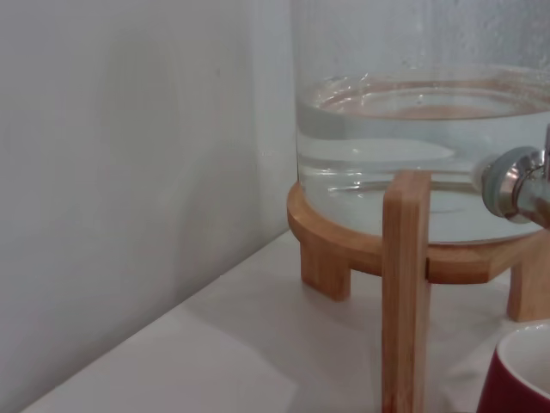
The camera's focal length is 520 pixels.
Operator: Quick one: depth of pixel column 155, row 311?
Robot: 0.382 m.
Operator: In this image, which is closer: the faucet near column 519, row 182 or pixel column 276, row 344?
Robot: The faucet near column 519, row 182.
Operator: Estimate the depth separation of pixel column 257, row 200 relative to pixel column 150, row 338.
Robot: 0.100 m.
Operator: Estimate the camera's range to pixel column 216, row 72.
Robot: 0.378 m.
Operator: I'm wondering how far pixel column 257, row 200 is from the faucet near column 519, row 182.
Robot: 0.260 m.
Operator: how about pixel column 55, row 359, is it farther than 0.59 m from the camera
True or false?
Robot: False.
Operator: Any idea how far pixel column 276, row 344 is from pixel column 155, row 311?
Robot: 0.100 m.
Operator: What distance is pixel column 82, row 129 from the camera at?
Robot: 0.306 m.
